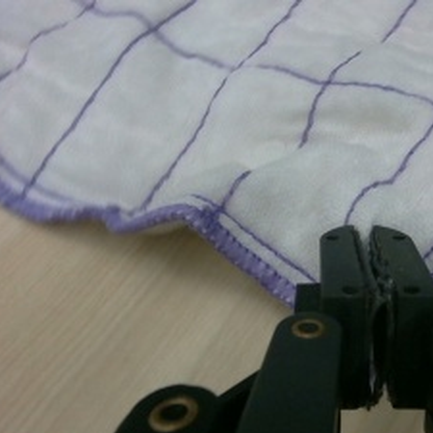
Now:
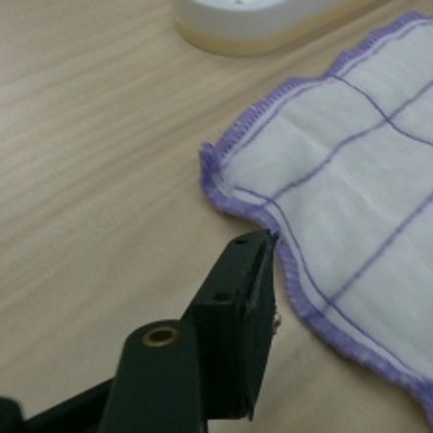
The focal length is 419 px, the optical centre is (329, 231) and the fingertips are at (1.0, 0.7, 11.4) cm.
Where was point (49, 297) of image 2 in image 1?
out of view
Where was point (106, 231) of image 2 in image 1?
out of view
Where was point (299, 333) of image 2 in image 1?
out of view
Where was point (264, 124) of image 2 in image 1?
out of view
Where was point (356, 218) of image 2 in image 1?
[48, 102]
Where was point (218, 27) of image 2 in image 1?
out of view
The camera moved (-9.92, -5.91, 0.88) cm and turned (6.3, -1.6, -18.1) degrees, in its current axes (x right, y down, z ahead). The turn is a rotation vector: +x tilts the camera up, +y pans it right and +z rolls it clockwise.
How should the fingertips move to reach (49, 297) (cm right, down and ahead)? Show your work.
Same point in image 1: out of view, so can't triangulate
Depth ≈ 13.5 cm
Right of the camera = (x - centre x) × depth / focal length = (49 - 329) × 13.5 / 419 = -9.0 cm
Down from the camera = (y - centre y) × depth / focal length = (297 - 231) × 13.5 / 419 = 2.1 cm
From the fingertips = (right, down, depth) - fingertips = (-9.0, 2.1, 13.5) - (1.0, 0.7, 11.4) = (-10.0, 1.4, 2.1) cm
Would closing now pinch that exact spot? no
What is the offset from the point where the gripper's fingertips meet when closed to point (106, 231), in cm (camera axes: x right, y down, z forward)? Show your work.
Same point in image 1: out of view, so can't triangulate
Depth ≈ 14.9 cm
Right of the camera = (x - centre x) × depth / focal length = (106 - 329) × 14.9 / 419 = -7.9 cm
Down from the camera = (y - centre y) × depth / focal length = (231 - 231) × 14.9 / 419 = 0.0 cm
From the fingertips = (right, down, depth) - fingertips = (-7.9, 0.0, 14.9) - (1.0, 0.7, 11.4) = (-8.9, -0.7, 3.5) cm
Would closing now pinch that exact spot? no
